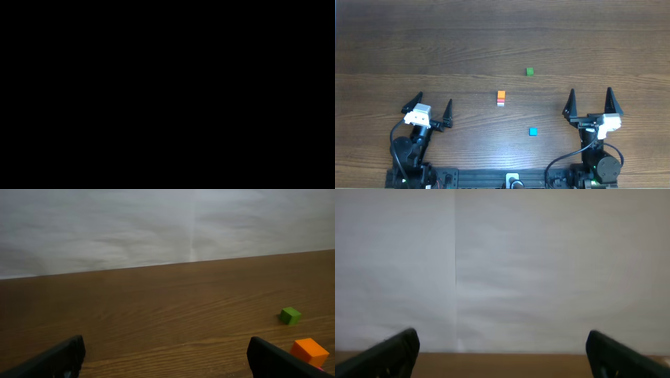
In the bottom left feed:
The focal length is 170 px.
Does the hand have to go higher or lower in its camera image to point at the orange cube @ (x=309, y=350)? -> down
For alignment with the green cube @ (x=290, y=315), would you move the gripper left or right? -> right
How far to the side of the end effector does the orange cube @ (x=309, y=350) lie? Say it as you would aloud. -> eighteen centimetres right
Project the fingertip-to-orange cube @ (x=309, y=350) vector onto the approach axis: how long is it? Say it as you would aloud. -> ten centimetres
What forward advance puts the fingertips level with the green cube @ (x=290, y=315)? Say it as you would aloud. -> twenty-three centimetres
